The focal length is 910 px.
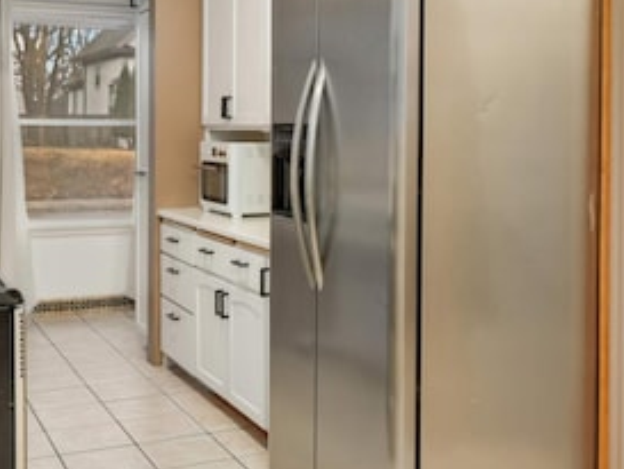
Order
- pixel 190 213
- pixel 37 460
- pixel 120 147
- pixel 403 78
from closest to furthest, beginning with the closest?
pixel 403 78
pixel 37 460
pixel 190 213
pixel 120 147

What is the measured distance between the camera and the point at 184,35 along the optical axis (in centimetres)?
476

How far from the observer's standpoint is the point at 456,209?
253 centimetres

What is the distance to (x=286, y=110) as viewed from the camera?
2.99 meters

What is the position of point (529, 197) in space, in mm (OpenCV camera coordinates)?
(623, -108, 2618)

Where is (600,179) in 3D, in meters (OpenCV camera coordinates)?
(0.86, -0.17, 2.71)

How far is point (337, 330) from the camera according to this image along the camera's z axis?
278 centimetres

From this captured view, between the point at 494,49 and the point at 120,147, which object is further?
the point at 120,147

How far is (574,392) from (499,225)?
58 centimetres

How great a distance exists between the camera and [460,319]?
2.57m

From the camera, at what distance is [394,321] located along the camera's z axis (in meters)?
2.50

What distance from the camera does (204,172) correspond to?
454cm

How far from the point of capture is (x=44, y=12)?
19.0ft

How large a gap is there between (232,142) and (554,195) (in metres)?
2.03

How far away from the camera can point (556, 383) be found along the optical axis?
2733 mm

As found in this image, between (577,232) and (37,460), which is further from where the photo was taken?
(37,460)

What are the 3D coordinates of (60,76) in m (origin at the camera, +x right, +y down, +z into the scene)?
(-1.69, -1.06, 6.01)

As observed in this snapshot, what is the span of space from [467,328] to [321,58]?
3.00 feet

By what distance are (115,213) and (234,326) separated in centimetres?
263

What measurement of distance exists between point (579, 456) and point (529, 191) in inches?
32.4

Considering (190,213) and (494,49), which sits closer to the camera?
(494,49)

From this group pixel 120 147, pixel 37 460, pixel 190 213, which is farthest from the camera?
pixel 120 147

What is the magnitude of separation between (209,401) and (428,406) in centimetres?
199
